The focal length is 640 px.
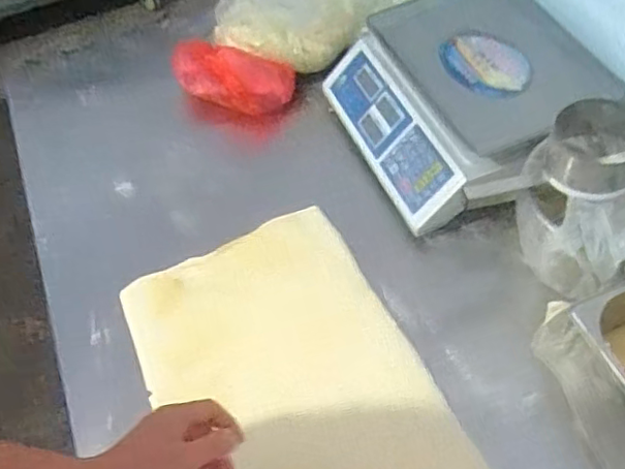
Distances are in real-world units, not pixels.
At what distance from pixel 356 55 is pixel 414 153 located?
0.627 ft

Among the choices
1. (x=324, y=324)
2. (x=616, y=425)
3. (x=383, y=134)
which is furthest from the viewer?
(x=383, y=134)

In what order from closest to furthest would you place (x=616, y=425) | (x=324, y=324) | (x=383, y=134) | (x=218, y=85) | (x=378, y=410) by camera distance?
1. (x=616, y=425)
2. (x=378, y=410)
3. (x=324, y=324)
4. (x=383, y=134)
5. (x=218, y=85)

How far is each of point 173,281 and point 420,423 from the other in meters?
0.39

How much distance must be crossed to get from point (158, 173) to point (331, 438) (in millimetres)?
540

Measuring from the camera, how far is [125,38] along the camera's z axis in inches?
55.88

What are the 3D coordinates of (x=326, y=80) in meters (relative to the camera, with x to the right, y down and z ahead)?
(0.026, -0.238, 1.033)

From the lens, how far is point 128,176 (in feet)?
3.44

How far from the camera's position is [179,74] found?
1112 mm

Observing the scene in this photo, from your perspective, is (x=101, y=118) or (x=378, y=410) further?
(x=101, y=118)

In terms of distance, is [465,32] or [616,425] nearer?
[616,425]

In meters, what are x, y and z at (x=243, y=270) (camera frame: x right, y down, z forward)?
(-0.092, 0.052, 0.871)

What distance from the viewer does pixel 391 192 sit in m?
0.92

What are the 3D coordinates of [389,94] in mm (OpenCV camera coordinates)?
(116, -201, 953)

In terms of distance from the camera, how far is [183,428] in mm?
548

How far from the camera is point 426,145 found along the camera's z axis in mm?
895

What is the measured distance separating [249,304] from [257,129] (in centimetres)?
35.2

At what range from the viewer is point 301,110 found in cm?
105.0

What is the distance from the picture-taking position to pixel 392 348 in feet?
2.55

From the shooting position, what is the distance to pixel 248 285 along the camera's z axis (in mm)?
853

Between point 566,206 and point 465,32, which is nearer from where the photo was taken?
point 566,206

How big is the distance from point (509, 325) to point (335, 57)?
0.49 metres

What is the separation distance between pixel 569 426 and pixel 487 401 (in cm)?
9.4
